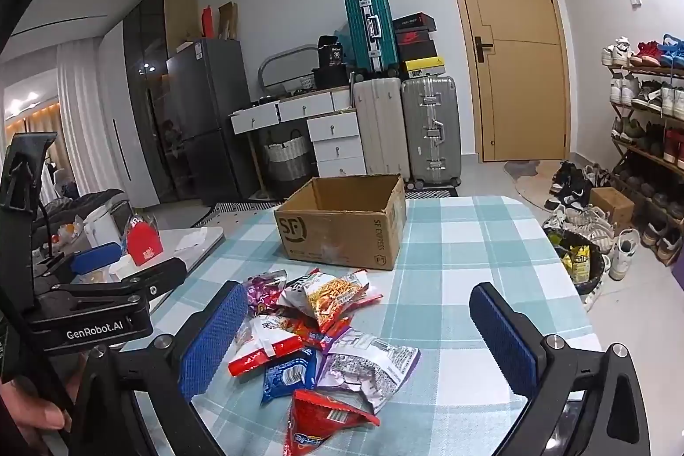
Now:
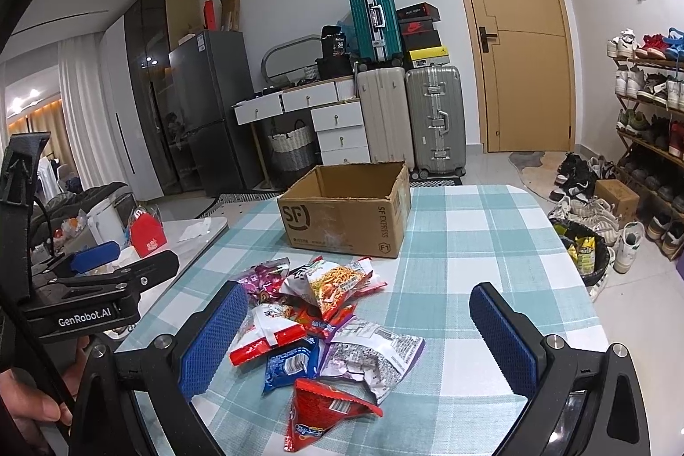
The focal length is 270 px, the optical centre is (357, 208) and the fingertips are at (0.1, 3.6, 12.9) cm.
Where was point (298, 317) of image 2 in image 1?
[296, 328]
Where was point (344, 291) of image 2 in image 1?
[341, 303]
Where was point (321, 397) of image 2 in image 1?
[319, 407]
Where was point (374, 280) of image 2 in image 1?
[370, 292]
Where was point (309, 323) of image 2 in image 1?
[307, 335]
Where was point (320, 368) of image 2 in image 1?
[318, 379]
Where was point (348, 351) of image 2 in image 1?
[345, 362]
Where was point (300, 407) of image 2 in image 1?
[299, 417]
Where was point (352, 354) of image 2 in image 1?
[349, 365]
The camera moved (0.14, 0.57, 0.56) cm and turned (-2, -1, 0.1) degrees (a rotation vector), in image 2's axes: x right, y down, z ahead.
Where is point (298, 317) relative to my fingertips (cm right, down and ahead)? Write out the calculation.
In image 1: (296, 328)
Lens distortion: small
With the camera's turn undone = (296, 328) rotated by (2, 1, -0.1) degrees = (302, 317)
Shift in x = 302 - 298 = 4 px, too small to triangulate
Depth: about 32.8 cm
Right of the camera: about -7.6 cm
Down from the camera: about 14.3 cm
Offset = (right, down, depth) - fingertips = (-7.6, 14.3, 32.8) - (0.1, 3.6, 12.9) = (-7.7, 10.7, 19.9) cm
Between the fingers? no
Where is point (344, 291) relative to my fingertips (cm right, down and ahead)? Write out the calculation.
In image 1: (341, 303)
Lens distortion: small
With the camera's turn undone = (341, 303) rotated by (2, 1, -0.1) degrees = (346, 292)
Shift in x = 346 - 344 = 2 px, too small to triangulate
Depth: about 32.2 cm
Right of the camera: about -1.5 cm
Down from the camera: about 10.3 cm
Offset = (right, down, depth) - fingertips = (-1.5, 10.3, 32.2) - (0.1, 3.6, 12.9) = (-1.6, 6.7, 19.3) cm
Between the fingers? no
